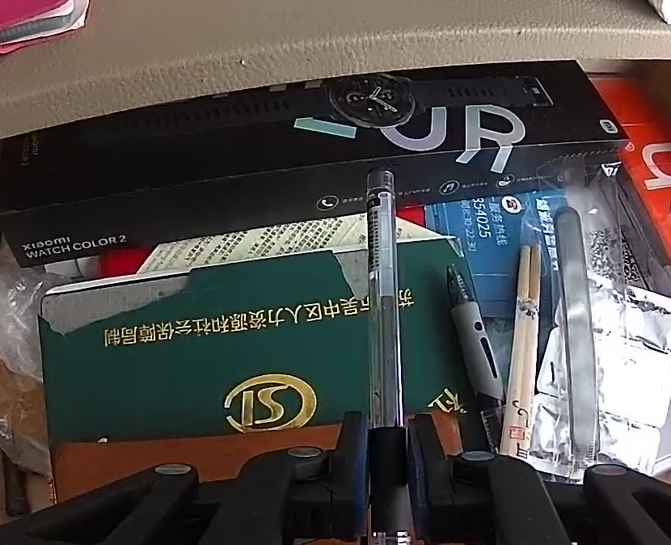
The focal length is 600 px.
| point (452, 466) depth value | 4.0in |
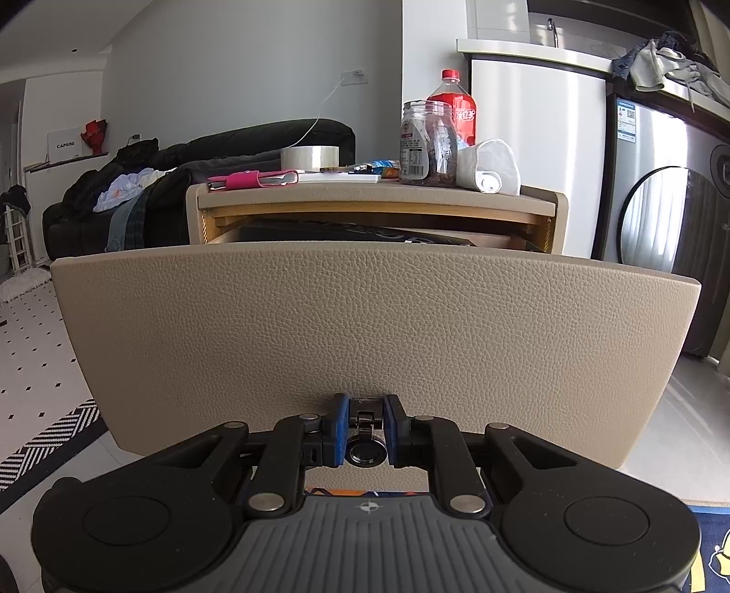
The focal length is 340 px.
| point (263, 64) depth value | 65.8in |
